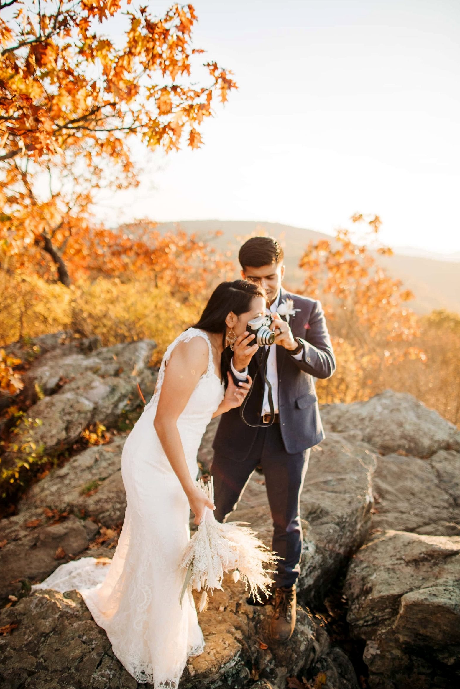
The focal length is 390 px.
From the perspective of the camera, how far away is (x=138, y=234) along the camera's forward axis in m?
15.9

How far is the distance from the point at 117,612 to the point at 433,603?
2.15m

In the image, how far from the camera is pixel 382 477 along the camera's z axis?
16.3 feet

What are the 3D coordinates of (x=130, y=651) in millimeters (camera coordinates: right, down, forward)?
(-587, 1820, 2290)

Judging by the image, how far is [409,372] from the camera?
1239cm

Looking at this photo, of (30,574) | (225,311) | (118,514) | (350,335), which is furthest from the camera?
(350,335)

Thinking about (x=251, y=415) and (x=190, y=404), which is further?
(x=251, y=415)

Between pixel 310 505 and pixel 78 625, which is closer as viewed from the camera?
pixel 78 625

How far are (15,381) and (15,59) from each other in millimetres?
3337

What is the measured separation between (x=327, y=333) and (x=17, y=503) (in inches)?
182

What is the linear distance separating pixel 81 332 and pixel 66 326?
507 millimetres

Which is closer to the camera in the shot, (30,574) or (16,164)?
(30,574)

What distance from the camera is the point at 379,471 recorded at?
5062mm

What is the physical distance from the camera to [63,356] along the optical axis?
7.37 meters

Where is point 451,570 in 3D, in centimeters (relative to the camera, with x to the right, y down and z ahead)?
(169, 173, 296)

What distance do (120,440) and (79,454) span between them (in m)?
0.57

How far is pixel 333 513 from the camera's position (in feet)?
12.1

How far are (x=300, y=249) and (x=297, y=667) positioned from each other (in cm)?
1223

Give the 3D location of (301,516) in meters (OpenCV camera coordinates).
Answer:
(0.67, 1.61, 3.64)

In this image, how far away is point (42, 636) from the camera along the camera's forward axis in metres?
2.43

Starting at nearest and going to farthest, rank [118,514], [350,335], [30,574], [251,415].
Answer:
[251,415], [30,574], [118,514], [350,335]

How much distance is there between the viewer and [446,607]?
2656mm

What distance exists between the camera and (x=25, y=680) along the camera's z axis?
86.6 inches
